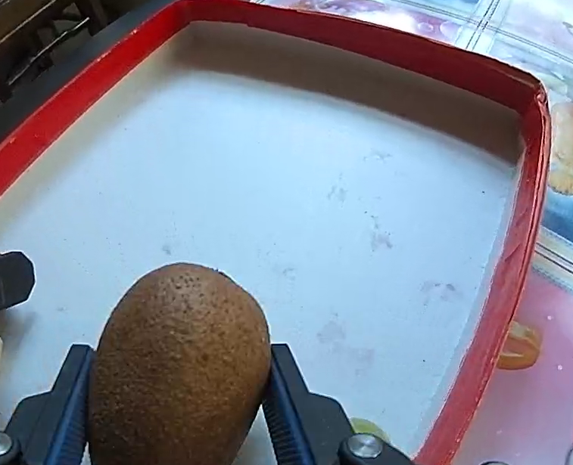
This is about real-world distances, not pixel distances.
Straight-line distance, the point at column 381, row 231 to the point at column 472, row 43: 5.9 inches.
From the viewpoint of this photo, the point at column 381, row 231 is 6.4 inches away.
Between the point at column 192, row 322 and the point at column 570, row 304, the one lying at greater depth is the point at column 570, row 304.
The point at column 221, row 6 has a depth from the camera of 8.9 inches.
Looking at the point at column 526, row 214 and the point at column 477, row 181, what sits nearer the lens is the point at column 526, row 214.
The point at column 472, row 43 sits 9.3 inches from the camera.
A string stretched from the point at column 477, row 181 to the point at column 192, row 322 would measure 5.2 inches.
